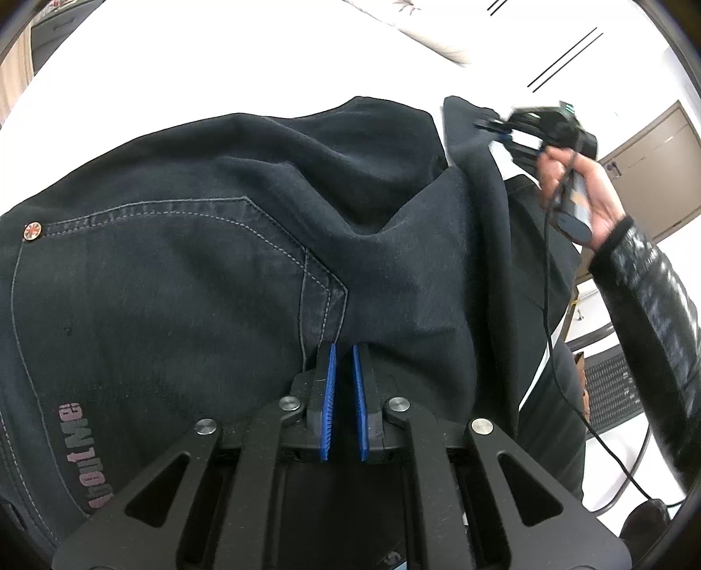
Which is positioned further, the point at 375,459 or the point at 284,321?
the point at 284,321

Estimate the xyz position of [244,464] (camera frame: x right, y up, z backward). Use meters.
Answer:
(-0.024, -0.044, -0.052)

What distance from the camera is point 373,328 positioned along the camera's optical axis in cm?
12.6

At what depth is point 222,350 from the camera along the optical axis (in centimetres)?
11.3

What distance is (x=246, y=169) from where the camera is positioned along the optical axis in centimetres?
13.0

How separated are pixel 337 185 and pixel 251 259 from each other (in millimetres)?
68

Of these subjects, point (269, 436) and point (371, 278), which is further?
point (371, 278)

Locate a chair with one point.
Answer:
(614, 395)

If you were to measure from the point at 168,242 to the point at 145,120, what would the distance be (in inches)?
8.14

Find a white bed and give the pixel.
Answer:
[219, 57]

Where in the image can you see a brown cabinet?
(649, 167)

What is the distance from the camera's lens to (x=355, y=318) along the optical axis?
5.02 inches

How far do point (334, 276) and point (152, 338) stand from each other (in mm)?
93

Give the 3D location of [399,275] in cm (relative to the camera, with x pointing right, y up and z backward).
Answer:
(2.5, 0.4, -12.4)

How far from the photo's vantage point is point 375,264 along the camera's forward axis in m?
0.124

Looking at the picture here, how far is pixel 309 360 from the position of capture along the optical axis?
12.3 cm

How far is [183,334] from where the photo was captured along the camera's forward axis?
10.7 centimetres

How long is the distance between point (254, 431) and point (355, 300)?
77 millimetres

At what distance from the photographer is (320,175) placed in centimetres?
14.9

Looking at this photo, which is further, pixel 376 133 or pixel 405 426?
pixel 376 133
